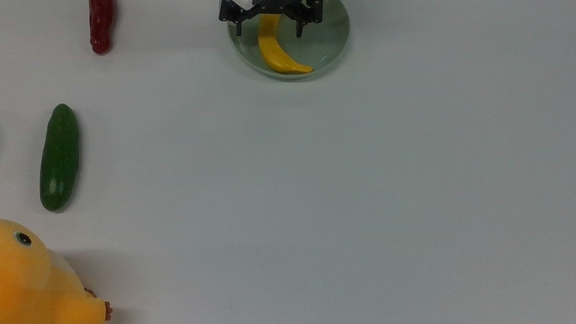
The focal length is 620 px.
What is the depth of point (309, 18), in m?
0.912
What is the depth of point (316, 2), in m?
0.866
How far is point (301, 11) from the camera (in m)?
0.916
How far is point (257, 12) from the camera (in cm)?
87.9
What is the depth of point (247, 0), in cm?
74.7
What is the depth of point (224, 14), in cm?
89.4
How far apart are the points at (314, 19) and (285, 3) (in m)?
0.086
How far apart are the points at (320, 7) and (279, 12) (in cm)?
5.9
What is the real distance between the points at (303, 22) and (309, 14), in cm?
1.5
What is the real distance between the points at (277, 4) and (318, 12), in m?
0.085
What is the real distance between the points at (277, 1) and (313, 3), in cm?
6.9
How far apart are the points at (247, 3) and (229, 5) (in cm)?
12.9
